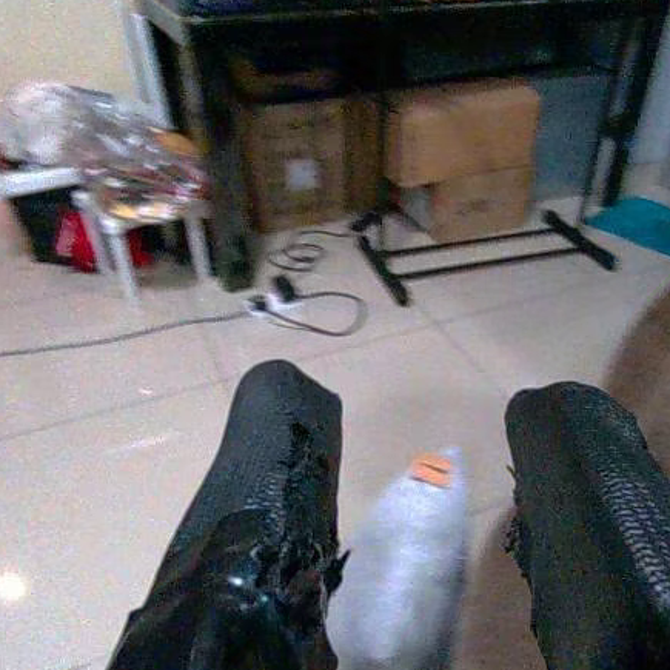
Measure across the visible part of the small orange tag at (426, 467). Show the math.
Physical size ≈ 4.8 cm
Opposite edges: (411, 462), (449, 475)
Size in pixels = √((449 - 411)² + (475 - 462)²) = 40 px
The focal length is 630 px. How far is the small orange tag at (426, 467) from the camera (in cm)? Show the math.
Distance from the camera = focal length × physical size / size in pixels = 630 × 4.8 / 40 = 75.6 cm
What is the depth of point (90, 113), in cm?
151.1
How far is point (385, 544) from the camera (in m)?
0.649
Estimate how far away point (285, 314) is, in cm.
159.3
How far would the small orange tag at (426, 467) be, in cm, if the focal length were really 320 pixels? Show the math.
Distance from the camera = focal length × physical size / size in pixels = 320 × 4.8 / 40 = 38.4 cm
